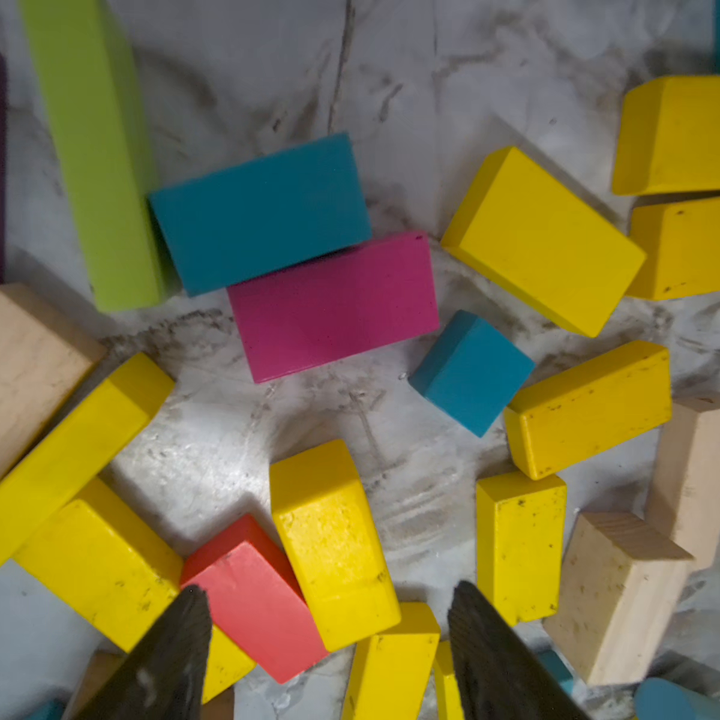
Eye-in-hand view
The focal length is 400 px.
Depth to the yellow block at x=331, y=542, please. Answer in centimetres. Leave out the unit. 12.6
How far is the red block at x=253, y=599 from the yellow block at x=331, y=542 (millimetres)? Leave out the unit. 41
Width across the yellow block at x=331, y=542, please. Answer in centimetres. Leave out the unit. 2.8
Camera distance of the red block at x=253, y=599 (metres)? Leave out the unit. 0.143
